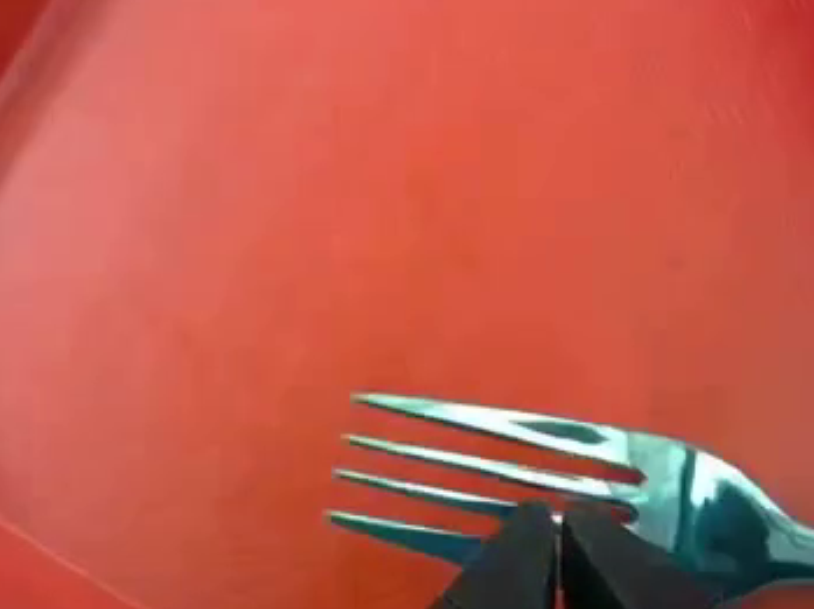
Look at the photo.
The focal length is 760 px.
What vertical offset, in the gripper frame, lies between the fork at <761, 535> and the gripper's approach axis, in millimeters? 10 millimeters down.
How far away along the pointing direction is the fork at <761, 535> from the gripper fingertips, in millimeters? Around 17 millimeters.
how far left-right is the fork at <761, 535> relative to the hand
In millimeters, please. 36 millimeters right.
